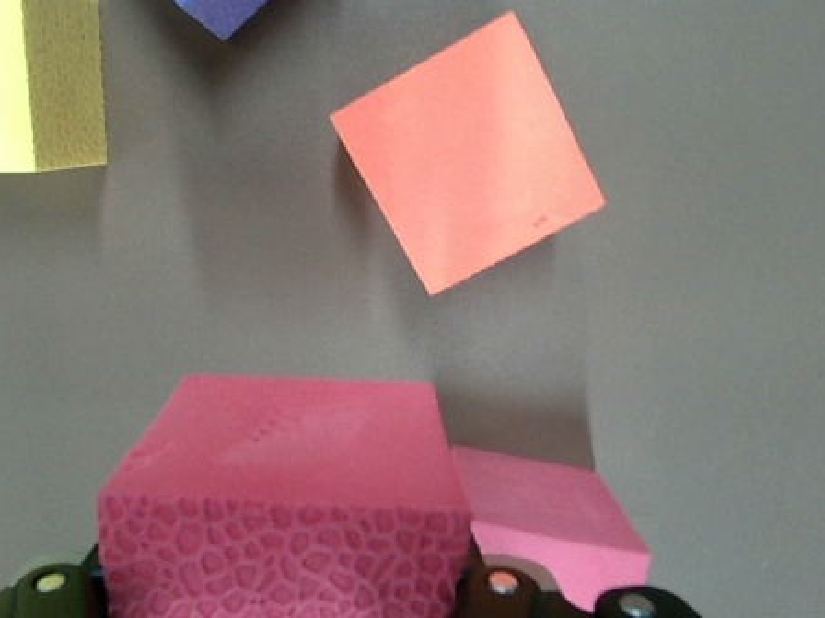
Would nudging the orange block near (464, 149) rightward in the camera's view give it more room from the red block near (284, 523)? yes
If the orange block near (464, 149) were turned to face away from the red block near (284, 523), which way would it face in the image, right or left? right
